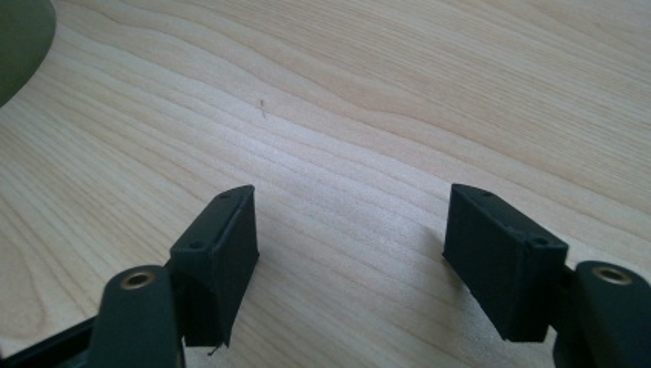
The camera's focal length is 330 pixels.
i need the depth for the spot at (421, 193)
It's roughly 118 mm from the lens.
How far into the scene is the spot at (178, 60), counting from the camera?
That's 152 mm.
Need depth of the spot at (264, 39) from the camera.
The camera is 160 mm from the spot at (264, 39).
